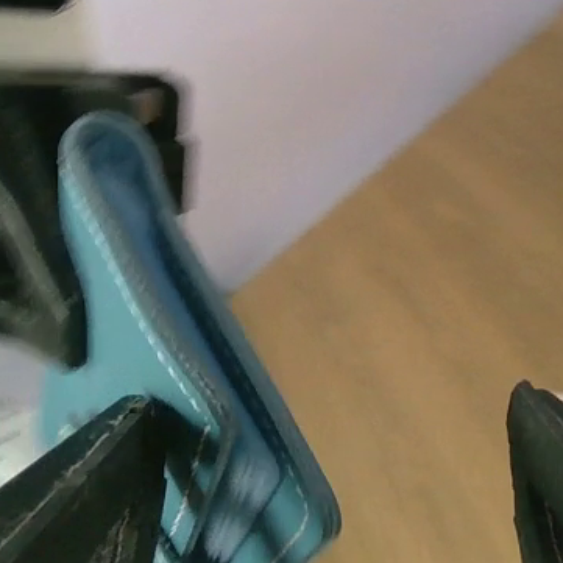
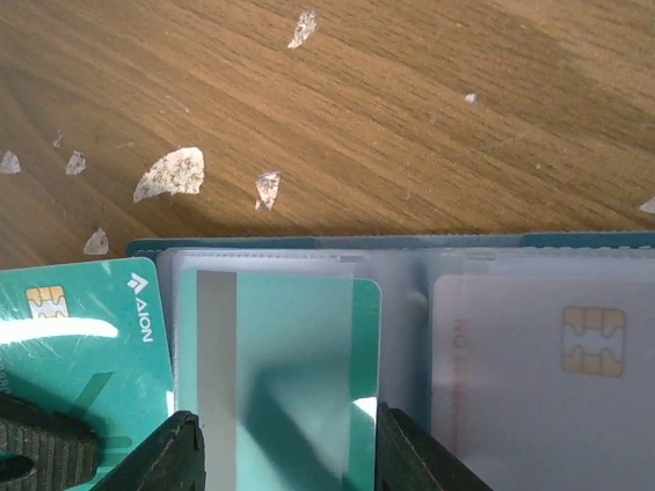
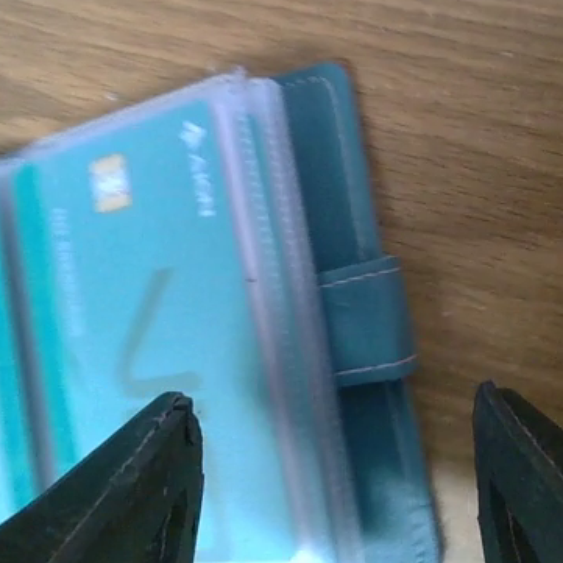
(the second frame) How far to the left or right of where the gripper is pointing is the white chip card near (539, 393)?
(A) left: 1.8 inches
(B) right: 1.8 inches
(B) right: 1.8 inches
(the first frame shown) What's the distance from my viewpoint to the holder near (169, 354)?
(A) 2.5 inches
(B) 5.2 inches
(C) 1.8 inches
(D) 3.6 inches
(D) 3.6 inches
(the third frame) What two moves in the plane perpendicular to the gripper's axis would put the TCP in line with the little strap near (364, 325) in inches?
Right: 0.2 inches; up: 0.1 inches
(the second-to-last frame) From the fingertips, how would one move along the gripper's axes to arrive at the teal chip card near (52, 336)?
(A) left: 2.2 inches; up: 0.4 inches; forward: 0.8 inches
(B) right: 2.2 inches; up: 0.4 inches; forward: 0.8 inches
(A) left: 2.2 inches; up: 0.4 inches; forward: 0.8 inches
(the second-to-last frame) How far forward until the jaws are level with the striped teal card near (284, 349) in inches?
0.4 inches
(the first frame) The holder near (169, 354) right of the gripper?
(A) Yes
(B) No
(B) No
